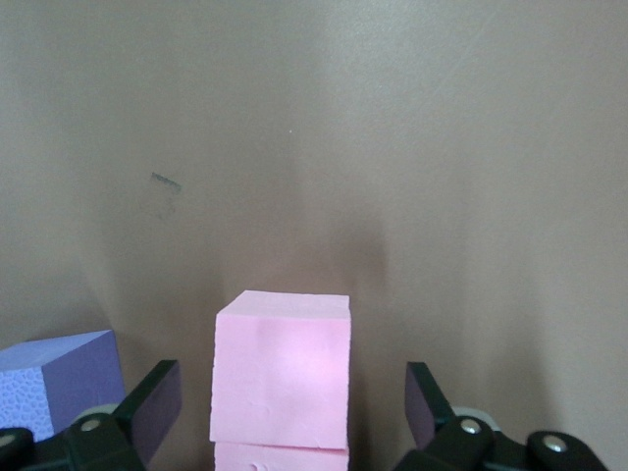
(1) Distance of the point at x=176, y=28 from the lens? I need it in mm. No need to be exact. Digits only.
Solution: 223
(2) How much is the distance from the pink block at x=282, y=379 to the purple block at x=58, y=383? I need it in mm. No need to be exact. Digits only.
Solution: 110
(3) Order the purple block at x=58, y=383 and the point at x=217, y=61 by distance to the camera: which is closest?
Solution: purple block at x=58, y=383
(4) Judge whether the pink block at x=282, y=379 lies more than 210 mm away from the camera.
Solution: No
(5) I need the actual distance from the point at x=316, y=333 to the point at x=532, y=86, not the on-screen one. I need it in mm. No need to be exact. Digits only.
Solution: 187
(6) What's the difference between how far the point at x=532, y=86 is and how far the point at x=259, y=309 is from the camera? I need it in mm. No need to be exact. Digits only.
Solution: 36
